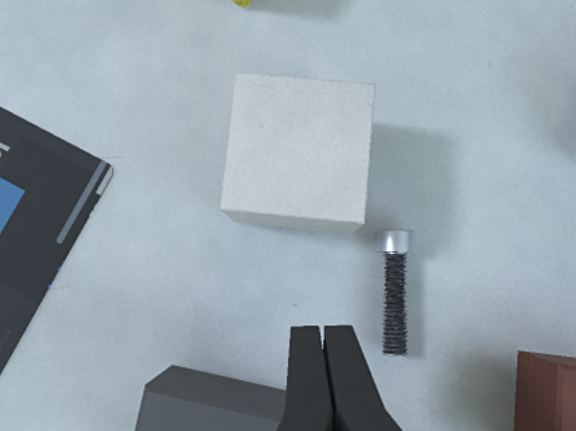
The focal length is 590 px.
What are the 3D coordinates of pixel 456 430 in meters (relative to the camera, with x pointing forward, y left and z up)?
(0.185, -0.051, -0.064)

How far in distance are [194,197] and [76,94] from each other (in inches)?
2.14

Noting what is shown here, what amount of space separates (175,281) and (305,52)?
87mm

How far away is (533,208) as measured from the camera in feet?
0.628

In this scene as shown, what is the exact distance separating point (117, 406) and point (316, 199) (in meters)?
0.093

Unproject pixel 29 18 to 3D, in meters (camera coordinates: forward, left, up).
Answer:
(0.200, 0.090, 0.068)

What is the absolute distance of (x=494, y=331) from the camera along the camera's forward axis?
0.188m

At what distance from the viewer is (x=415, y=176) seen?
0.193m

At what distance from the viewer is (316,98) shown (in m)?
0.157

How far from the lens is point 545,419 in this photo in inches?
6.42

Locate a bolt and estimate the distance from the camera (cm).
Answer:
[395, 287], 18.1 cm

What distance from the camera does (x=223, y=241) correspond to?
0.628 feet

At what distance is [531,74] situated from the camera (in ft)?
0.643

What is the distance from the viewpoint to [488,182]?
0.192 meters
